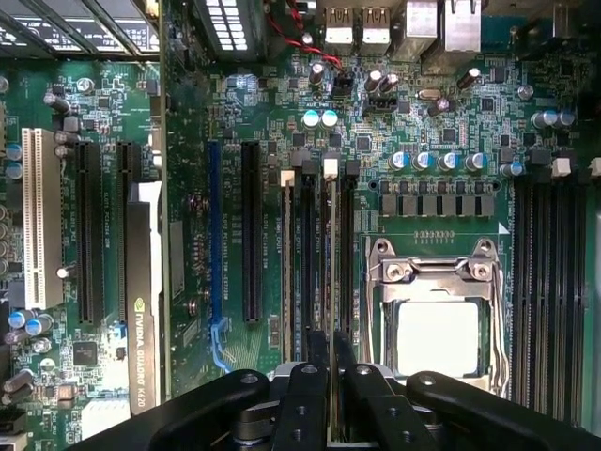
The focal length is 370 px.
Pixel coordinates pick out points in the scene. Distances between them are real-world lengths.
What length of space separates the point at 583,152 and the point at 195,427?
22.8cm

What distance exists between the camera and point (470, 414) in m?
0.087

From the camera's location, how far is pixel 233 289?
192 millimetres

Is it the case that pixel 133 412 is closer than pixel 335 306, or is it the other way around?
pixel 133 412

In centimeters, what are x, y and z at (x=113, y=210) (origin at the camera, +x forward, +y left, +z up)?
(18.8, 9.5, 1.0)

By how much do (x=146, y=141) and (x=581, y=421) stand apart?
27.7 cm

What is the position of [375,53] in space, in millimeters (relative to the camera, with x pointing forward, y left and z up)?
(186, -38, 89)

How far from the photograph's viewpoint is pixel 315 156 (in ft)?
0.629

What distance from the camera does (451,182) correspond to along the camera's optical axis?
19.5 centimetres

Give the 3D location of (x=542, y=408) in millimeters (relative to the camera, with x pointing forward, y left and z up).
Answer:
(199, -132, -97)

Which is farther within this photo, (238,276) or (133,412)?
(238,276)

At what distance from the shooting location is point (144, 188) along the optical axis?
0.125 m

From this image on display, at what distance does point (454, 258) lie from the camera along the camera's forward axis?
0.633 ft

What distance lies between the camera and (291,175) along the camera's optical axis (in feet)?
0.562

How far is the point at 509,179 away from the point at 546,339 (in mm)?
89

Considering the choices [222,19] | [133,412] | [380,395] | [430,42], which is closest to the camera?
[380,395]

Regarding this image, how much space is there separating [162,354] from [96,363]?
93 millimetres

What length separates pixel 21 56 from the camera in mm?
182

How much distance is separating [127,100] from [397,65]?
0.140 metres

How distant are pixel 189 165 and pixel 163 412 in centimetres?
9.1

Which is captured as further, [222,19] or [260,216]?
[260,216]

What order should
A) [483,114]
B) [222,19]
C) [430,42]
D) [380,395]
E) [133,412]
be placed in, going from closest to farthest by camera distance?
[380,395] → [133,412] → [222,19] → [430,42] → [483,114]

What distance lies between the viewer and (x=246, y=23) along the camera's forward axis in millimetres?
152
